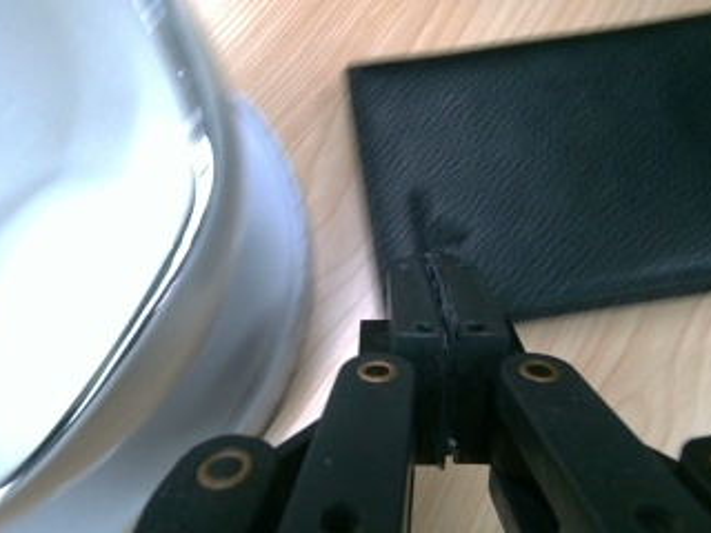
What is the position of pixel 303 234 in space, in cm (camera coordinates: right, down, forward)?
(-1.5, -1.0, 14.5)

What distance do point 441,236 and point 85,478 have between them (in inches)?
4.54

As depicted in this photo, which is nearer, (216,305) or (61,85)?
(216,305)

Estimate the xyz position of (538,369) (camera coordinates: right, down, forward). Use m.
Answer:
(0.028, 0.016, 0.071)

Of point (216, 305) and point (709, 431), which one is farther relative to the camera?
point (709, 431)

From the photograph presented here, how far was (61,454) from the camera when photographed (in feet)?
0.249

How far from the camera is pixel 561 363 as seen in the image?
72mm

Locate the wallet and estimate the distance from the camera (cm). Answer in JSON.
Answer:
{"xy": [621, 156], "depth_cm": 14.3}

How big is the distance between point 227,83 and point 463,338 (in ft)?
0.487

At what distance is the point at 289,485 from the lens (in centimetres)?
6.1

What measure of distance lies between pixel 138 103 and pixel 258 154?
0.118ft

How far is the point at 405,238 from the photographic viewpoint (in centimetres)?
14.1

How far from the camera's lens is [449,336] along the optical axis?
3.09 inches

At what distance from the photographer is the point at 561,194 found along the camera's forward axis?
14.1 centimetres

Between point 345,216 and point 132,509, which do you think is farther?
point 345,216

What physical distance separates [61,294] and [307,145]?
8.9cm

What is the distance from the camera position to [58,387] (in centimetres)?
13.1

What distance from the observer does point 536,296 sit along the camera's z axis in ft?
0.435
